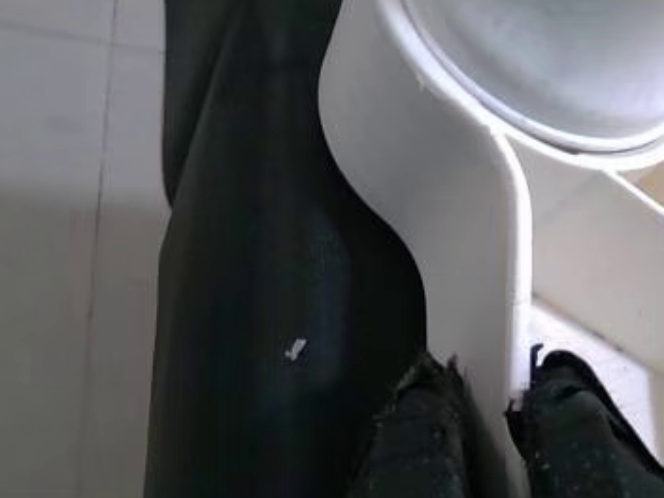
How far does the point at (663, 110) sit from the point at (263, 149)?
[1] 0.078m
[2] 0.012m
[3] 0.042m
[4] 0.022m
1
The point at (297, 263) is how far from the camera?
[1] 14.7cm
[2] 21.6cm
1
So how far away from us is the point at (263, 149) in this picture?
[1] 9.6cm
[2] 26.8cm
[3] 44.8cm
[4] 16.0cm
4
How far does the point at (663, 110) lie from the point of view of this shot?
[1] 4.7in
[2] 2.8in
1
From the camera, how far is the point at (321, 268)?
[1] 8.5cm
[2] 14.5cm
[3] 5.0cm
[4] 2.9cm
2
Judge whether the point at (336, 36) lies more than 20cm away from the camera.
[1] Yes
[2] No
2
